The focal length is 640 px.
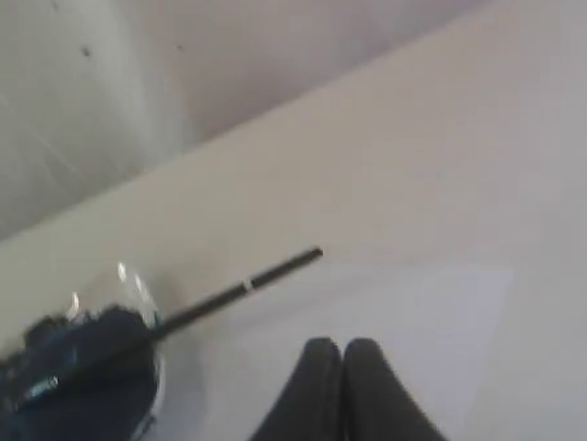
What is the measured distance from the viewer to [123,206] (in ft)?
2.402

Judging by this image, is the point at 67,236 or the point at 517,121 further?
the point at 67,236

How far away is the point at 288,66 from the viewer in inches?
31.54

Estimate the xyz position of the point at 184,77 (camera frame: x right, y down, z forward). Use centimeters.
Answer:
(-13.7, -18.1, 82.6)

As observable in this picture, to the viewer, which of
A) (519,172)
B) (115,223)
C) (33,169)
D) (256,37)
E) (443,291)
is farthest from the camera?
(33,169)

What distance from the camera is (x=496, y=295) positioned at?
0.363 meters

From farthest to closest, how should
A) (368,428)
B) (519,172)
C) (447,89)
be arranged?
(447,89)
(519,172)
(368,428)

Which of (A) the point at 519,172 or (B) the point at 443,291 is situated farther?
(A) the point at 519,172

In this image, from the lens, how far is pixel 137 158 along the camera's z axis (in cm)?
90.7

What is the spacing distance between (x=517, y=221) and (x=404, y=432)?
1.116 ft

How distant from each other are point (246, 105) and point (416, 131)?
35.1cm

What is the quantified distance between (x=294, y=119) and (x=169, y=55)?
22.7 centimetres

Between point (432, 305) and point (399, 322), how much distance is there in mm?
22

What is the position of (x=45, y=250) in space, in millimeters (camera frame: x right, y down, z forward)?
(-281, 34, 752)

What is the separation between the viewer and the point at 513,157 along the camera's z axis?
0.447m

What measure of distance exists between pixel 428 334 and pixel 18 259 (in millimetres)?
560

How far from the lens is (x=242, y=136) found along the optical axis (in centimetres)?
71.2

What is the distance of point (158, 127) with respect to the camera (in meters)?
0.875

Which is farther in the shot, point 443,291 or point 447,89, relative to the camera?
point 447,89

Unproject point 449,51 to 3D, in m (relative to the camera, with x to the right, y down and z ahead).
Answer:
(0.150, -0.163, 0.615)

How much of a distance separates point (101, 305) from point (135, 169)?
385mm

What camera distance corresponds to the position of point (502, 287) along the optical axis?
1.197 feet

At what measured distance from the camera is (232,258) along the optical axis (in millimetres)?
536
